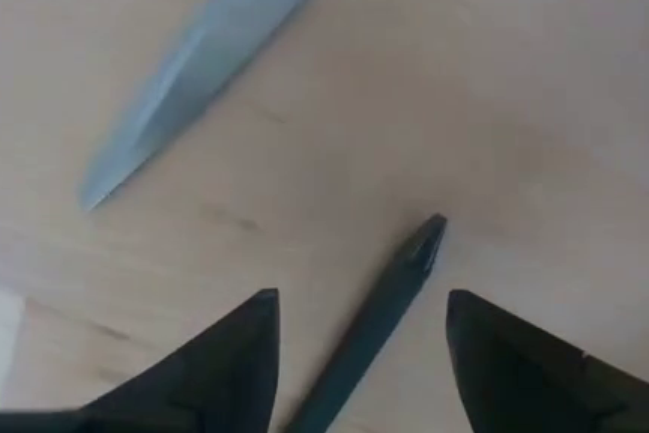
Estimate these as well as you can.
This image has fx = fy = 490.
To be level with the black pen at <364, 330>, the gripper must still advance 1.0 cm.
